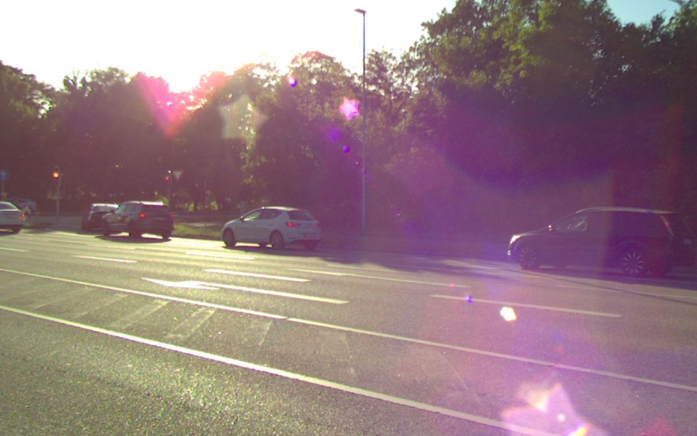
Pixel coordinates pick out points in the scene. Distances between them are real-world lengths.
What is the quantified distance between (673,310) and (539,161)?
2111 cm

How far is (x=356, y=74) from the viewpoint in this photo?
4926cm

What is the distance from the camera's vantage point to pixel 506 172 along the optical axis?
31.7 metres

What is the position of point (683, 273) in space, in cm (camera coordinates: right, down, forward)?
(788, 125, 1635)

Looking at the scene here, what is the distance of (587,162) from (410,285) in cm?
2050

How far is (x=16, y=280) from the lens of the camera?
1284 cm

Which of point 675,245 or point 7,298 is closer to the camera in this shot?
point 7,298

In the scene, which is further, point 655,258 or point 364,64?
point 364,64

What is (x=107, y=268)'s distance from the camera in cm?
1497

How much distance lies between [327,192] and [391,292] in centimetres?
3275

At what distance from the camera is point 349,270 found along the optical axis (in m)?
15.5

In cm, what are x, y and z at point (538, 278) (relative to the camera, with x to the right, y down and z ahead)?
(380, 116, 1403)

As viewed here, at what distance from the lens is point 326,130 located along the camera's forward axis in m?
42.1

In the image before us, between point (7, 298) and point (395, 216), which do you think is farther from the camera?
point (395, 216)

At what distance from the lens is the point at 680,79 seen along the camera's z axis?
25.5 metres

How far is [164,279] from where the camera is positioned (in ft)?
42.1

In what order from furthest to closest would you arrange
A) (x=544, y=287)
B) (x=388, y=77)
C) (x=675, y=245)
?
(x=388, y=77), (x=675, y=245), (x=544, y=287)

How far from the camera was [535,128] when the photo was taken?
30031mm

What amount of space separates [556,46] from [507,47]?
811 centimetres

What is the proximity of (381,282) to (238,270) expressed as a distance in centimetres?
356

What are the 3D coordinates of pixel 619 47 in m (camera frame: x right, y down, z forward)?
(11.22, -6.84, 28.54)

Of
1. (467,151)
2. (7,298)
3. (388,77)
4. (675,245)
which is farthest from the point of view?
(388,77)

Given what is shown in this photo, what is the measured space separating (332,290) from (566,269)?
7.85 meters
